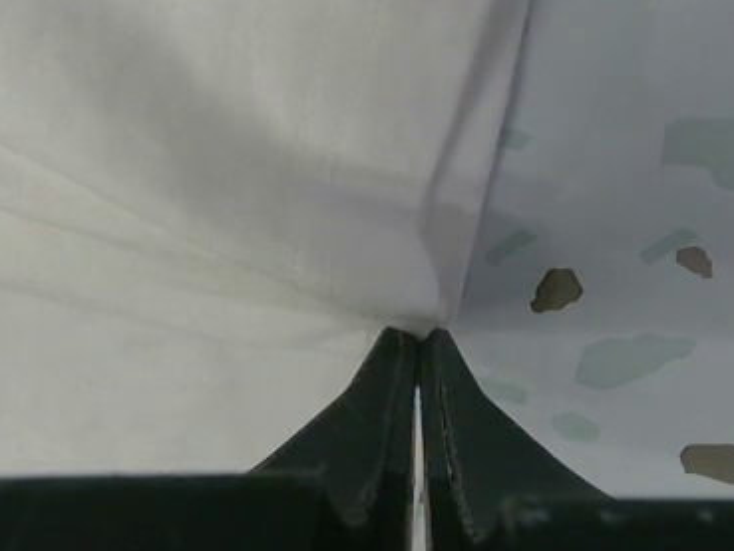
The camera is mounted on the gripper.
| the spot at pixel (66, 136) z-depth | 0.14 m. |
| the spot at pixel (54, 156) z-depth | 0.14 m. |
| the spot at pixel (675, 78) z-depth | 0.11 m. |
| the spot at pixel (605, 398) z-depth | 0.16 m. |
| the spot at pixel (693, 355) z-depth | 0.15 m. |
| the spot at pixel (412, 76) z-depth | 0.12 m. |
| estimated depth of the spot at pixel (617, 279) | 0.14 m. |
